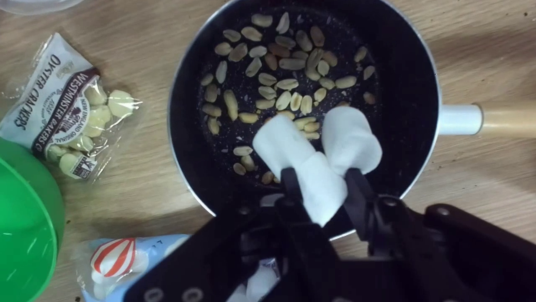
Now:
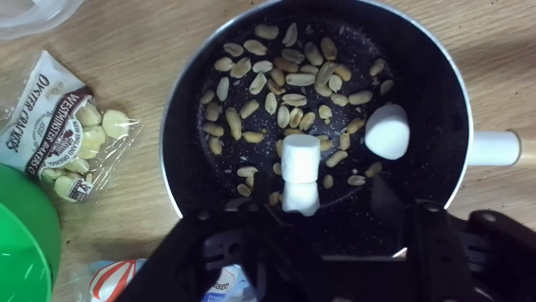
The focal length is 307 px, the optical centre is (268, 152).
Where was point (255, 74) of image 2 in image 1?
[251, 58]
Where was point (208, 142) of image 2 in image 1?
[207, 122]
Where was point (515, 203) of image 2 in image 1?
[486, 183]
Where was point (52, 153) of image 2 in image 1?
[60, 130]
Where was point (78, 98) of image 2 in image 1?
[87, 77]
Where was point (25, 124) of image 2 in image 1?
[35, 102]
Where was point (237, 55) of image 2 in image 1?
[235, 41]
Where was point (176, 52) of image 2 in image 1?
[179, 38]
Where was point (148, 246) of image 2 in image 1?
[148, 225]
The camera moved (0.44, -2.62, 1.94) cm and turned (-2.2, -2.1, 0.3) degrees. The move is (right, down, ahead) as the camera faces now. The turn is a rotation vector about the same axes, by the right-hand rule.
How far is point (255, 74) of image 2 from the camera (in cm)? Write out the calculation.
Match in image 1: (251, 58)
Lens distortion: small
With the camera's turn undone = (251, 58) rotated by (2.2, 2.1, -0.3) degrees = (262, 45)
Parallax in y = 45 - 74 = -29 px
Pixels from centre = 45 - 152 = -107 px
Depth = (focal length * move down - pixels from centre * move ahead) / parallax = (307 * (-2.62) - (-107) * 1.94) / (-29) = (-804.34 - (-207.58)) / (-29) = -596.76 / (-29) = 20.6 cm
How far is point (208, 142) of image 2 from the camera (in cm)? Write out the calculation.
Match in image 1: (207, 122)
Lens distortion: small
With the camera's turn undone = (207, 122) rotated by (2.2, 2.1, -0.3) degrees = (218, 111)
Parallax in y = 111 - 142 = -31 px
Pixels from centre = 111 - 152 = -41 px
Depth = (focal length * move down - pixels from centre * move ahead) / parallax = (307 * (-2.62) - (-41) * 1.94) / (-31) = (-804.34 - (-79.54)) / (-31) = -724.8 / (-31) = 23.4 cm
